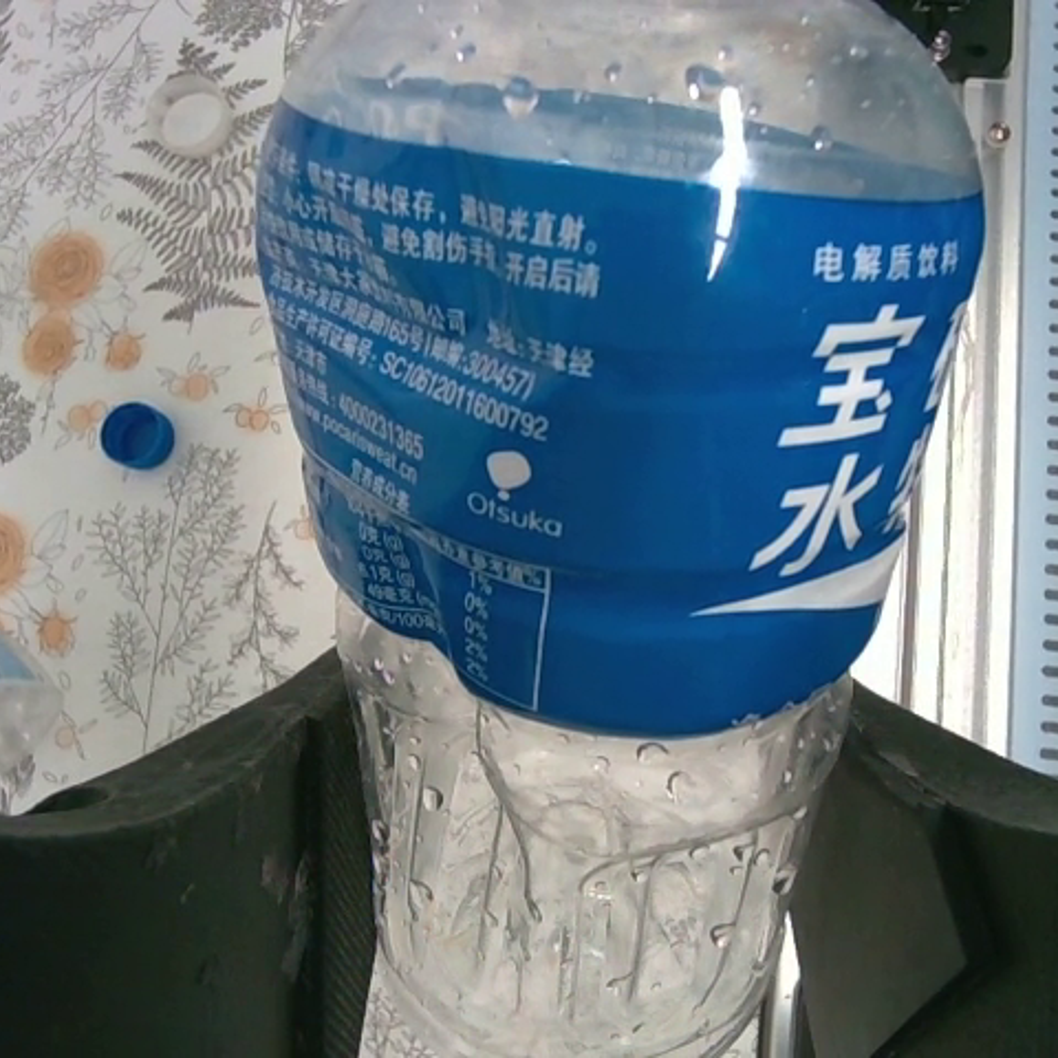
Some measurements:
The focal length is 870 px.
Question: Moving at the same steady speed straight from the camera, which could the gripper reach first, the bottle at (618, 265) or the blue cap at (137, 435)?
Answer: The bottle

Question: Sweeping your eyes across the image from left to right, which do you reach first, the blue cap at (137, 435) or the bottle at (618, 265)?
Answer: The blue cap

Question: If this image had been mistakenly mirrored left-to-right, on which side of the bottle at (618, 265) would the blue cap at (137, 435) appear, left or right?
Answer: Right

